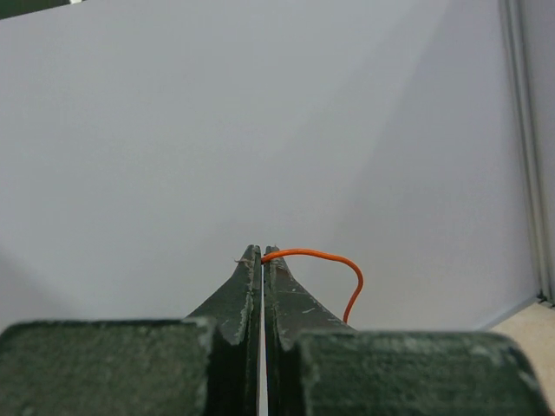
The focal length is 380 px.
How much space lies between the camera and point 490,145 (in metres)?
0.887

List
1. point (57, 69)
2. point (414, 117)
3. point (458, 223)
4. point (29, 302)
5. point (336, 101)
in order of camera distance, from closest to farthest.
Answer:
1. point (57, 69)
2. point (29, 302)
3. point (336, 101)
4. point (414, 117)
5. point (458, 223)

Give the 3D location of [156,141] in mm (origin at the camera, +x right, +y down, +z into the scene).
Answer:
(-208, -114, 635)

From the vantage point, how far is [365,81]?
746mm

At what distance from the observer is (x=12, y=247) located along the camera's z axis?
58.9cm

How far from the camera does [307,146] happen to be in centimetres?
73.2

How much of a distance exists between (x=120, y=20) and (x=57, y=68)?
0.406 feet

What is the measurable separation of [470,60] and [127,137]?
728 mm

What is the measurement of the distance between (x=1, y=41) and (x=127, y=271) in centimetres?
40.8

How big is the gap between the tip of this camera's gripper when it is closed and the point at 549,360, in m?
0.121

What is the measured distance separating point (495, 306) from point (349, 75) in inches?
28.46

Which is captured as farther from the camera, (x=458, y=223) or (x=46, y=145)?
(x=458, y=223)

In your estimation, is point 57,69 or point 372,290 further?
point 372,290

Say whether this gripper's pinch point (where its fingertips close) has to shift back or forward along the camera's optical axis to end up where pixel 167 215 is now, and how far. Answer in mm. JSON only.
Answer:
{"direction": "forward", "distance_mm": 517}

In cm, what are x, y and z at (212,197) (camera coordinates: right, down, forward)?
(-12.0, -2.0, 68.8)

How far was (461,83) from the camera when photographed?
2.710ft

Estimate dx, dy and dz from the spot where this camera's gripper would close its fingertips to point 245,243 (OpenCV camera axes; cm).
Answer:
(-5.6, 4.9, 57.7)

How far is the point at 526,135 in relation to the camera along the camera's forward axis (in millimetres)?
906

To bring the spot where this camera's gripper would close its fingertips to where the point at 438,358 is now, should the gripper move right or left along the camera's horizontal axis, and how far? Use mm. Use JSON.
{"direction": "right", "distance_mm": 24}

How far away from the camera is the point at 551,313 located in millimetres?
935

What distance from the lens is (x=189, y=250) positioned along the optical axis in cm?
69.2

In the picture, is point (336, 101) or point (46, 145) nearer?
point (46, 145)

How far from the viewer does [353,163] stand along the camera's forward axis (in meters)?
0.773

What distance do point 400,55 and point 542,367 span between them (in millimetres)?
829

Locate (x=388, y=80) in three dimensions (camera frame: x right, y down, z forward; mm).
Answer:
(223, -258, 763)

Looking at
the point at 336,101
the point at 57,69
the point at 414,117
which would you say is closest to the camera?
the point at 57,69

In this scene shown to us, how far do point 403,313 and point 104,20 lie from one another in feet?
2.788
